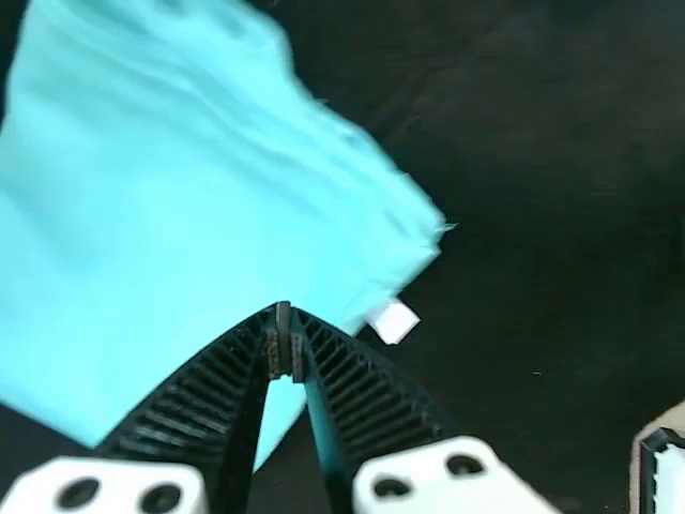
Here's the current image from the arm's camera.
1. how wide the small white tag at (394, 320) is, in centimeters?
1.7
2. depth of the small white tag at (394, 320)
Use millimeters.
193
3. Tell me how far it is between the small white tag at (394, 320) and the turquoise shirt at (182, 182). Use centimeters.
9.8
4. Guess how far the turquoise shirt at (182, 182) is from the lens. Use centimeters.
18.6
